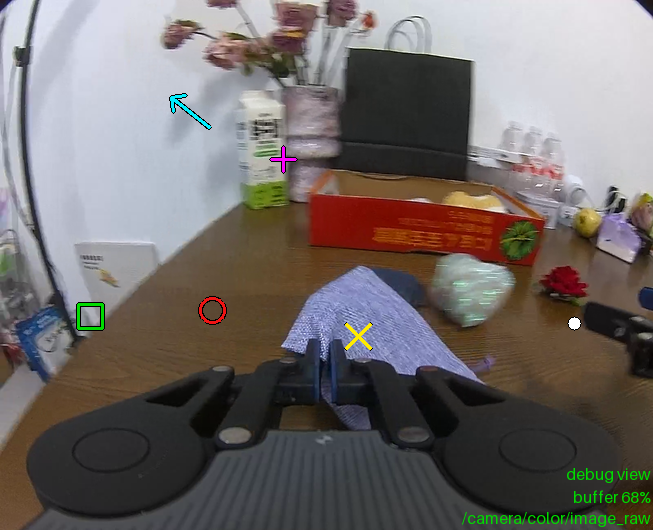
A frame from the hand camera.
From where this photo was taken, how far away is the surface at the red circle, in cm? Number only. 27.1
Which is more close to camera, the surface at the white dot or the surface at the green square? surface at the white dot
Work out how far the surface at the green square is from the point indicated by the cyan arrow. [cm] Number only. 97.0
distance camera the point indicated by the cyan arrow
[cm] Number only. 63.1
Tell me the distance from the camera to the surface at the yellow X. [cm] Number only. 17.4
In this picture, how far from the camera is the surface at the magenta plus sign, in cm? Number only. 56.0
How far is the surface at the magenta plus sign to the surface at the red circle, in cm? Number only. 38.7
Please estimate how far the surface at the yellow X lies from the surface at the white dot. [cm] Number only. 25.6
